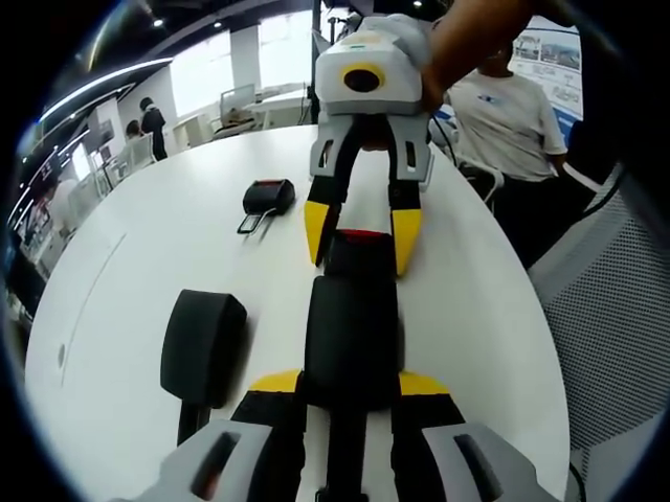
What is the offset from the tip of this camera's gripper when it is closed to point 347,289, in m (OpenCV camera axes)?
(-0.003, -0.047, 0.013)

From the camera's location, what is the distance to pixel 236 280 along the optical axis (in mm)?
173

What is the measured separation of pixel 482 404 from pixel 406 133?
20.7 cm

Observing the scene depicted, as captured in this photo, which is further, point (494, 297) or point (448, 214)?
point (448, 214)

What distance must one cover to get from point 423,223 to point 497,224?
109 mm

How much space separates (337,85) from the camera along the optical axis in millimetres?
122

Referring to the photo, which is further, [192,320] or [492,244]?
[492,244]

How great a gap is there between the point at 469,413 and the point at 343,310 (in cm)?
10.7

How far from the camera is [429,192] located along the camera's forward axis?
0.264 m

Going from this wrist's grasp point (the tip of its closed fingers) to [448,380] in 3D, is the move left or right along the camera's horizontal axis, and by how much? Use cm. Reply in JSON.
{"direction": "right", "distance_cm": 6.3}

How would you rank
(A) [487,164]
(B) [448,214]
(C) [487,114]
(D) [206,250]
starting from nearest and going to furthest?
(D) [206,250] → (B) [448,214] → (C) [487,114] → (A) [487,164]

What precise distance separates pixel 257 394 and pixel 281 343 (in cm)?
6.2

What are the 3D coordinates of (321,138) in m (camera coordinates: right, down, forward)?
(-0.020, -0.113, 0.165)

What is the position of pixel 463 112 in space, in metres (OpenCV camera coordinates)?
(0.478, -0.642, 0.635)

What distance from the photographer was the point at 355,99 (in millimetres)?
135

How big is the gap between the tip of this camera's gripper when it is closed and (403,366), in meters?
0.036

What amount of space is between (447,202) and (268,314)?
24.1cm

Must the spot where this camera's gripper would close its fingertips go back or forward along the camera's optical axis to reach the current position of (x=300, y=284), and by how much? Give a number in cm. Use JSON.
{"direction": "forward", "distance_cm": 5.5}

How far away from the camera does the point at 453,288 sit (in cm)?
16.7

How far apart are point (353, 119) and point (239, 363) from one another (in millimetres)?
209

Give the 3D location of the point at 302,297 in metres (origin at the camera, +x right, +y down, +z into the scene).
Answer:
(-0.033, 0.021, 0.163)

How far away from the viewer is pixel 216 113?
10.000 feet

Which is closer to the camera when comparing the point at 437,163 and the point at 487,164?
the point at 437,163

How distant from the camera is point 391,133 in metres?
0.160

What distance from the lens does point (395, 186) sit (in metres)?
0.155

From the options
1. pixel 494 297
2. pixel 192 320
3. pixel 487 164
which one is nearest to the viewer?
pixel 192 320

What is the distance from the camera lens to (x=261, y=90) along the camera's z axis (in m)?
2.727
